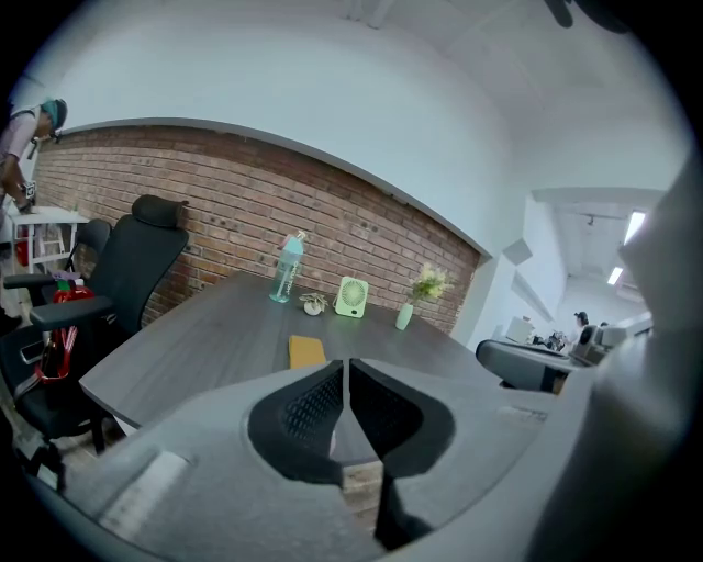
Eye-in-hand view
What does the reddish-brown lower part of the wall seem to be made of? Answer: Brick
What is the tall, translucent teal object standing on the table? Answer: It is a water bottle.
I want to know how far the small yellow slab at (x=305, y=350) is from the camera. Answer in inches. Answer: 13.7 in.
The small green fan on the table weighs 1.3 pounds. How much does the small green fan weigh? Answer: 1.3 pounds
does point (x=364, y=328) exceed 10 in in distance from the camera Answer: Yes.
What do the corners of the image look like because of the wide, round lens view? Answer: Dark, nearly black
